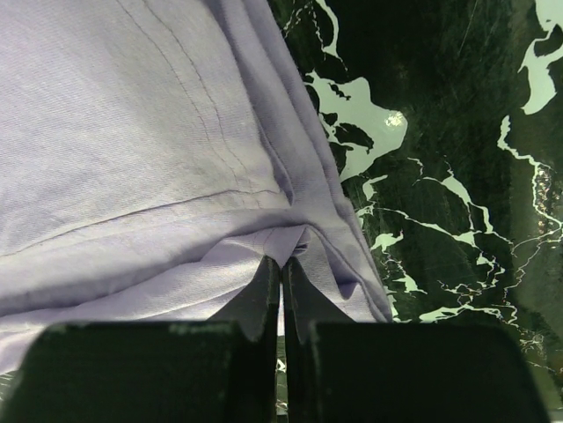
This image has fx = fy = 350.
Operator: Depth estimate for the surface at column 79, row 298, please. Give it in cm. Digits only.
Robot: 20.6
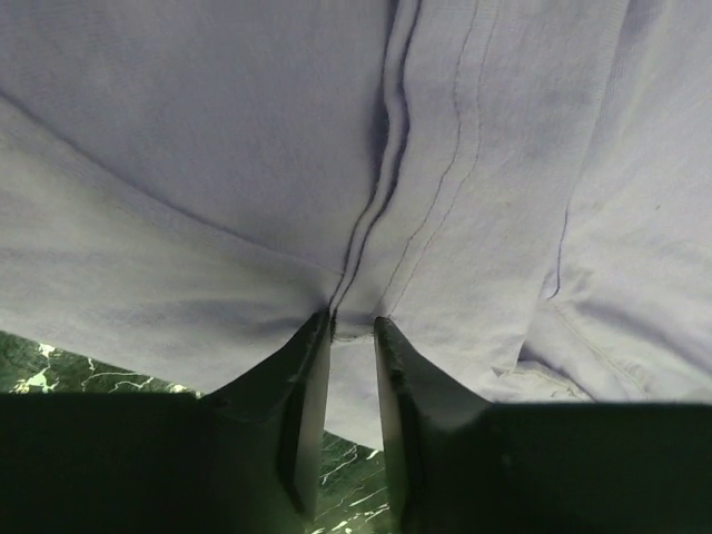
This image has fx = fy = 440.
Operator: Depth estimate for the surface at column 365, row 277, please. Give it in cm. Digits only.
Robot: 13.5
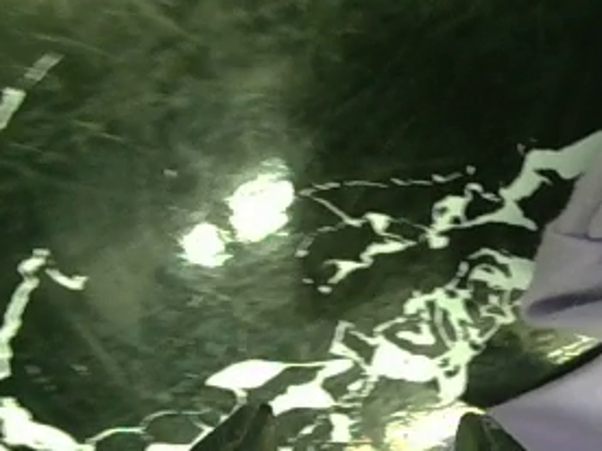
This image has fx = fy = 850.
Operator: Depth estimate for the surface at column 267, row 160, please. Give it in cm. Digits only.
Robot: 15.4
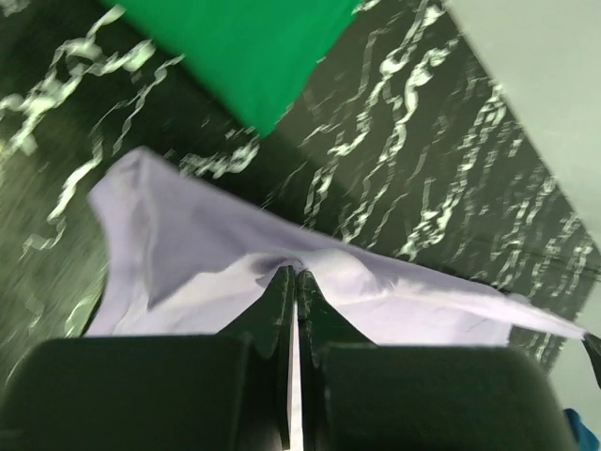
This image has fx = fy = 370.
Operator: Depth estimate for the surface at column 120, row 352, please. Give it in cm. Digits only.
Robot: 3.3
